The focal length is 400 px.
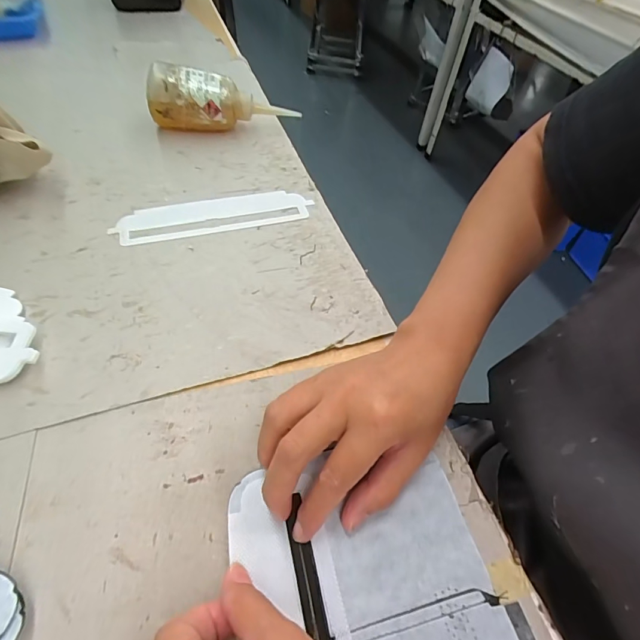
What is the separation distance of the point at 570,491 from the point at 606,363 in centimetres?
7.3

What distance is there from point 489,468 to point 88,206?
1.446ft

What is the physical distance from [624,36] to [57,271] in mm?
1553

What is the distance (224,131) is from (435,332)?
1.219 ft

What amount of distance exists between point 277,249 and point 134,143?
231 millimetres

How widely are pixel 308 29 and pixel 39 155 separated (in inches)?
80.37

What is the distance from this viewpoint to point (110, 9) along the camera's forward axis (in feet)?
2.19

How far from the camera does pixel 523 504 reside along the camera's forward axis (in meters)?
0.31

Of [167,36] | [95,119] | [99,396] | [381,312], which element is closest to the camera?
[99,396]

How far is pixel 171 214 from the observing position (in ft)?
1.28

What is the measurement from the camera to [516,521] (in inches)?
12.12

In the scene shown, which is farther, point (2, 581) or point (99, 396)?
point (99, 396)

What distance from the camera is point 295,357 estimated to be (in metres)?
0.30

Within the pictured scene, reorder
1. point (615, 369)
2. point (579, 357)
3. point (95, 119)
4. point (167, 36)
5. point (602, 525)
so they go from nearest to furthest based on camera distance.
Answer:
point (602, 525) < point (615, 369) < point (579, 357) < point (95, 119) < point (167, 36)

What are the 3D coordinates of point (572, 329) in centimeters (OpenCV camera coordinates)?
(15.8, 0.6, 25.1)

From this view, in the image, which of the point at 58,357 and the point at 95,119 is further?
the point at 95,119

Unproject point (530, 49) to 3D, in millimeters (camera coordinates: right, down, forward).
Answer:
(655, -842, 1257)

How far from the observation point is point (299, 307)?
1.078ft

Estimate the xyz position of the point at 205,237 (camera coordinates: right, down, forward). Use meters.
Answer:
(-0.106, -0.076, 0.374)

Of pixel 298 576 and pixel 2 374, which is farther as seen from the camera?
pixel 2 374

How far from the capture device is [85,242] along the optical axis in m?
0.36

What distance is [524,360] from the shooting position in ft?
0.93

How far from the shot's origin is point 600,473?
0.21 metres
